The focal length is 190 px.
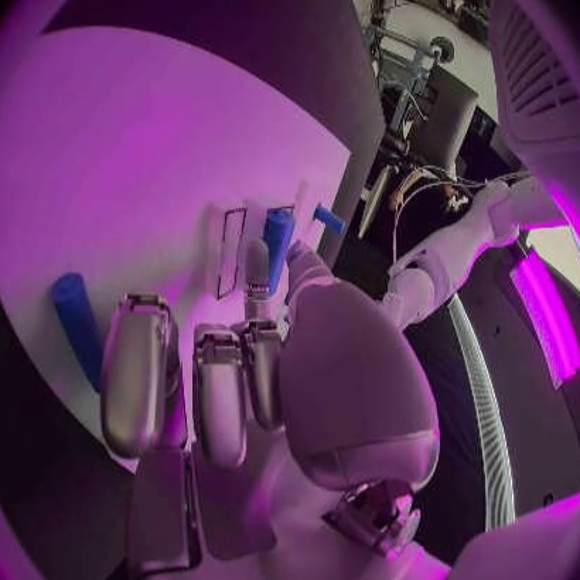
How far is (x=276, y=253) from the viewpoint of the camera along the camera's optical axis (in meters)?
0.150

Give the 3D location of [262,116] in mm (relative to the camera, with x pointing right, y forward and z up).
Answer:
(-17, 104, 90)

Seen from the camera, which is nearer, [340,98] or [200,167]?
[200,167]

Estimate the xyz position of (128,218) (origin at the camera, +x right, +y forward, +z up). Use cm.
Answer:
(-7.1, 6.4, 2.7)

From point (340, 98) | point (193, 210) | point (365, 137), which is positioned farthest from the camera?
point (365, 137)

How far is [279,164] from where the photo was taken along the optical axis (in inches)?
5.63

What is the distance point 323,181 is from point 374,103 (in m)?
0.226

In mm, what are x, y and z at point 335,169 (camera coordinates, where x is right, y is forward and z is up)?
(67, 256, 143)

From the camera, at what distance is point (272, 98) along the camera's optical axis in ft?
0.336

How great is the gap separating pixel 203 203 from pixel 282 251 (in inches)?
2.76

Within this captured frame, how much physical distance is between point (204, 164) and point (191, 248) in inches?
1.59

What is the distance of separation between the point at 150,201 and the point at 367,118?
0.376m

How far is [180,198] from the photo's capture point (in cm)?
8.5

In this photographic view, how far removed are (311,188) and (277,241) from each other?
4.04 inches

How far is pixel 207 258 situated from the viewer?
12.1 cm

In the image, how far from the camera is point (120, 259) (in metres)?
0.068

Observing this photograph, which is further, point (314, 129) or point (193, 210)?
point (314, 129)

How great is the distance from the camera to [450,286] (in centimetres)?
30.0

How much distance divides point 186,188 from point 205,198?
0.015 m

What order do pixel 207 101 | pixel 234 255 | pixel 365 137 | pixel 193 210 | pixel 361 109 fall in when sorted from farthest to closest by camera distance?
pixel 365 137 → pixel 361 109 → pixel 234 255 → pixel 193 210 → pixel 207 101

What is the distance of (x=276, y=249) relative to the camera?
0.485 ft

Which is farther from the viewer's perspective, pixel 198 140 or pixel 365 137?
pixel 365 137

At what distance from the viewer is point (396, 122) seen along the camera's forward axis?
2.965 ft
